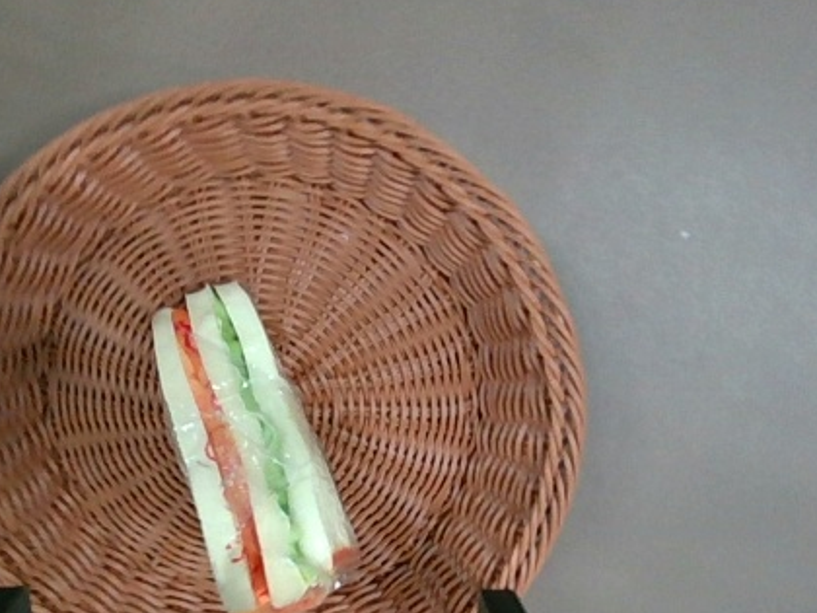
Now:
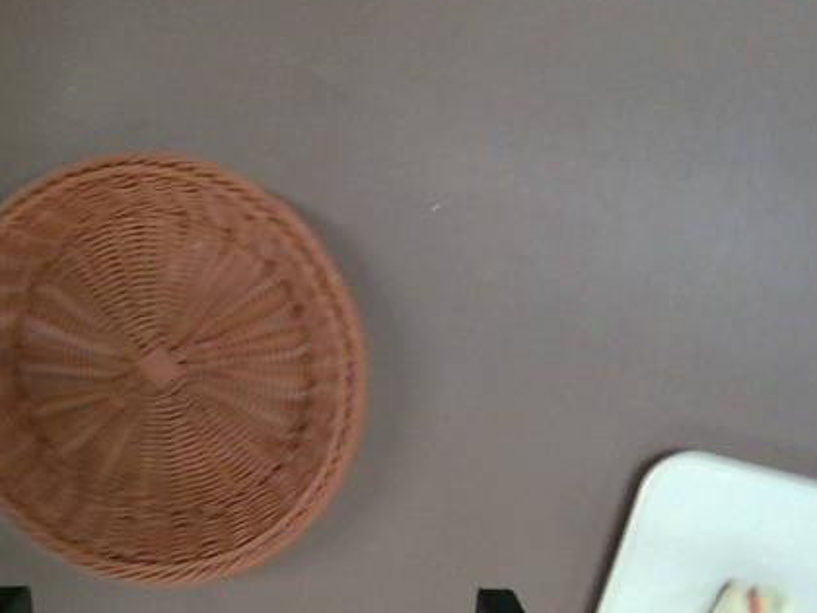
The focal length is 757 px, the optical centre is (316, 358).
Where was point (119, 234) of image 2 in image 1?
[230, 203]
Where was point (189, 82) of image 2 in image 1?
out of view
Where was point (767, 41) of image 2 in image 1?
out of view
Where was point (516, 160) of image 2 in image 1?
[809, 184]
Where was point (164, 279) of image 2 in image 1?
[285, 278]
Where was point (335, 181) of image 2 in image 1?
[551, 175]
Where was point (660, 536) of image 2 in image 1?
out of view
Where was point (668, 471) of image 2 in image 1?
out of view
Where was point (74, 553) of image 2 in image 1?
out of view
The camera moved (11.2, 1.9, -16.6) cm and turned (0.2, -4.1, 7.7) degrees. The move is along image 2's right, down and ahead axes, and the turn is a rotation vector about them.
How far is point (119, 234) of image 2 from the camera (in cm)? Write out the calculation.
Match in image 1: (230, 203)
Lens distortion: small
Corrected for the turn = (230, 203) rotated by (-0.2, 4.1, -7.7) degrees = (265, 216)
Parallax in x = 265 - 119 = 146 px
Pixels from centre = 265 - 316 = -51 px
Depth = (focal length * move right - pixels from centre * move ahead) / parallax = (757 * 11.2 - (-51) * (-16.6)) / 146 = (8478.4 - 846.6) / 146 = 7631.8 / 146 = 52.3 cm
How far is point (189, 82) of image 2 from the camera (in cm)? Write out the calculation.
Match in image 1: out of view, so can't triangulate
Depth by eye ≈ 51.6 cm
